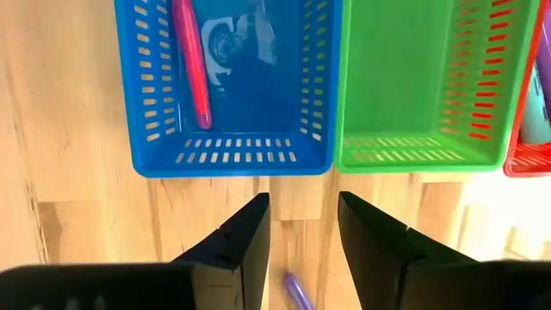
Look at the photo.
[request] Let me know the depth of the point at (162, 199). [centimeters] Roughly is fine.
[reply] ~22 centimeters.
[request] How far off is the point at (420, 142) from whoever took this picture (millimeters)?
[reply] ~212 millimeters.
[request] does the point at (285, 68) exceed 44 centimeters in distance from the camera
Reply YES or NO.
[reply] NO.
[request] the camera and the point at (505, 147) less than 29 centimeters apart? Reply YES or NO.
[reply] YES.
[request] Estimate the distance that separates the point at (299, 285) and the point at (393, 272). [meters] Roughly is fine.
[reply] ~0.20 meters.
